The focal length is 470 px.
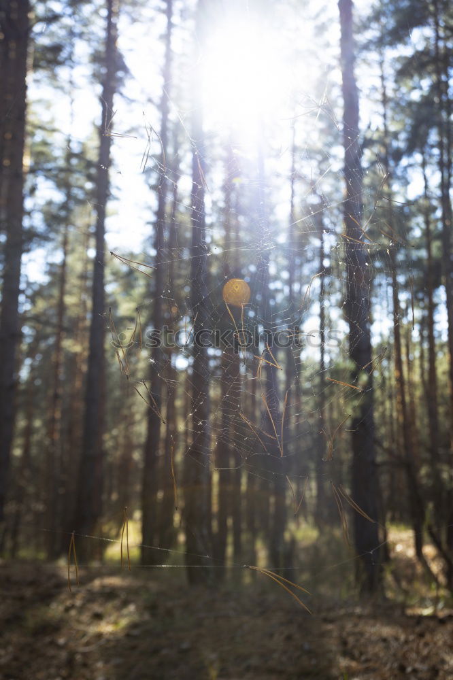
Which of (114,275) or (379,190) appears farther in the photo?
(114,275)

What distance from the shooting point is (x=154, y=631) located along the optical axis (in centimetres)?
555

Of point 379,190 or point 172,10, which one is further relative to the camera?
point 172,10

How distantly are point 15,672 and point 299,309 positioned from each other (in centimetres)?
478

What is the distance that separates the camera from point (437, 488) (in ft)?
23.6

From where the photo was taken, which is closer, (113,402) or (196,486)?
(196,486)

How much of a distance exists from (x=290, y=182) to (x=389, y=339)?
39.3 inches

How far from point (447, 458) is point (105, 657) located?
28.5 feet

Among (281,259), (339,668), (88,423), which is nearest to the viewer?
(281,259)

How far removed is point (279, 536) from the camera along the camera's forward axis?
11.0 m

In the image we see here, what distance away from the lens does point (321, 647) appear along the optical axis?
4.27 metres

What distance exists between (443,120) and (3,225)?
8970 millimetres

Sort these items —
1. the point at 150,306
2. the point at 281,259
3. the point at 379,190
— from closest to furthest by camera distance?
the point at 379,190 → the point at 281,259 → the point at 150,306

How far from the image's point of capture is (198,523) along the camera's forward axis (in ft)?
24.7

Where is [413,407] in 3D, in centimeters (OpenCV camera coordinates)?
(544, 196, 1373)

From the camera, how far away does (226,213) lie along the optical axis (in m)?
2.50

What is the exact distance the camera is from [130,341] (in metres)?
2.05

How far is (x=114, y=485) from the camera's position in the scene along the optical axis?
33.9 meters

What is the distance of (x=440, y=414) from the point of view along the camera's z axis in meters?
17.0

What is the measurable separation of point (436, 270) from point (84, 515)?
1023 centimetres

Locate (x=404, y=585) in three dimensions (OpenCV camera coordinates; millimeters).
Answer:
(3124, 4318, 8305)

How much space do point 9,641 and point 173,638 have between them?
1808 mm

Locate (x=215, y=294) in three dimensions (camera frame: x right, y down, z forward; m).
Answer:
(-0.07, -0.30, 3.09)
